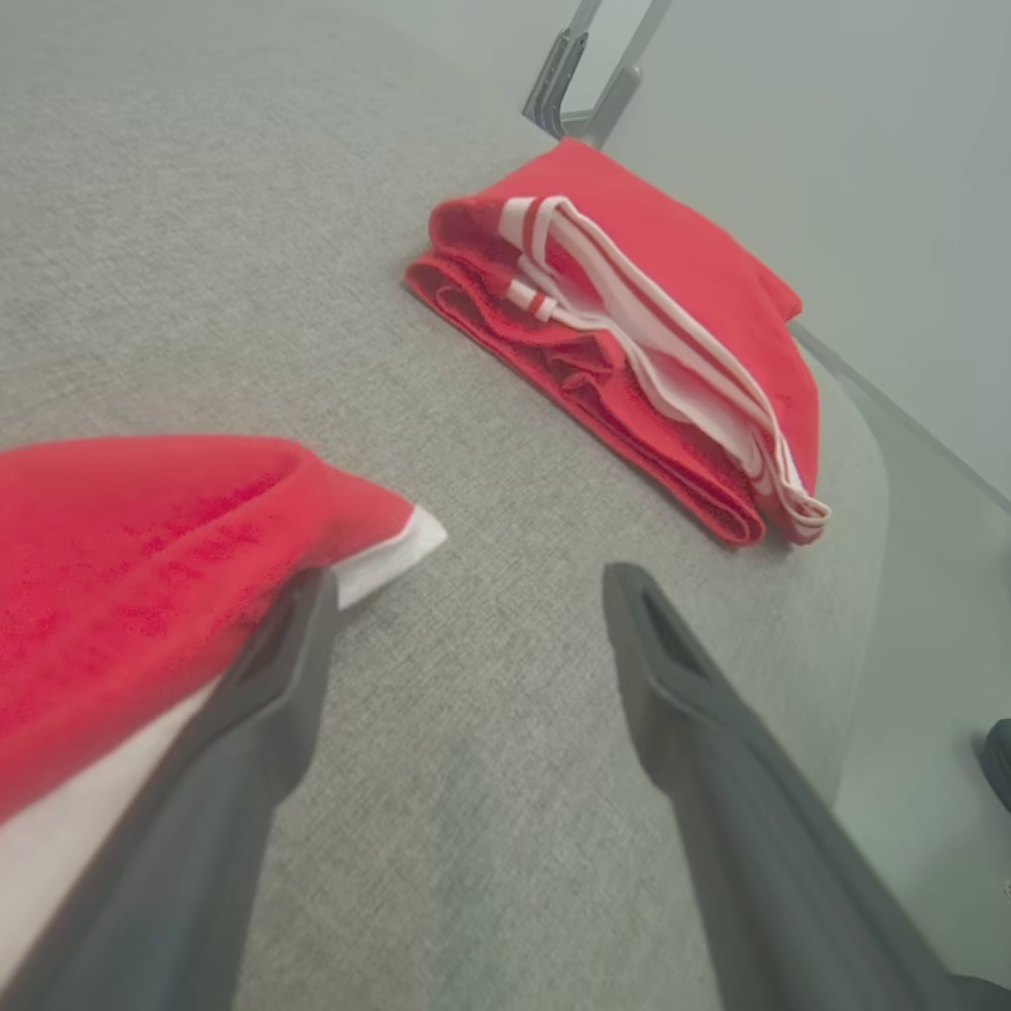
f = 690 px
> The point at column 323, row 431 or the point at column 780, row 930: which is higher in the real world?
The one that's higher is the point at column 780, row 930.
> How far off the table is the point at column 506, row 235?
The point at column 506, row 235 is 3.2 centimeters above the table.
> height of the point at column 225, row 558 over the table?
The point at column 225, row 558 is 3.8 centimeters above the table.
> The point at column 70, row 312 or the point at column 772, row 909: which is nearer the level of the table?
The one that's lower is the point at column 70, row 312.
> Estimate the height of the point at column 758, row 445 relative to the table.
Measured up from the table, the point at column 758, row 445 is at 1.6 centimeters.
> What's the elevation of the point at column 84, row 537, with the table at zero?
Relative to the table, the height of the point at column 84, row 537 is 3.3 centimeters.
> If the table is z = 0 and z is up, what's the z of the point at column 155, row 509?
Relative to the table, the height of the point at column 155, row 509 is 3.8 centimeters.
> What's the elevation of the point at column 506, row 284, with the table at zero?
The point at column 506, row 284 is 1.9 centimeters above the table.
